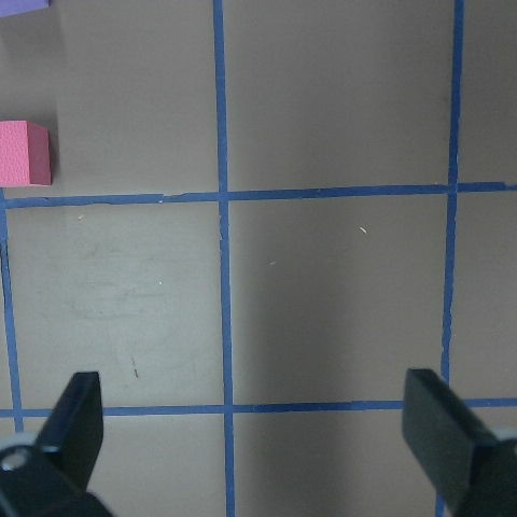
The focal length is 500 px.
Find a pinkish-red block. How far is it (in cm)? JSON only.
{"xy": [7, 153], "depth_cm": 47.1}
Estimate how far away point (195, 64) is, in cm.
51.3
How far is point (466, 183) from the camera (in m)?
0.524
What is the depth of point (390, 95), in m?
0.513
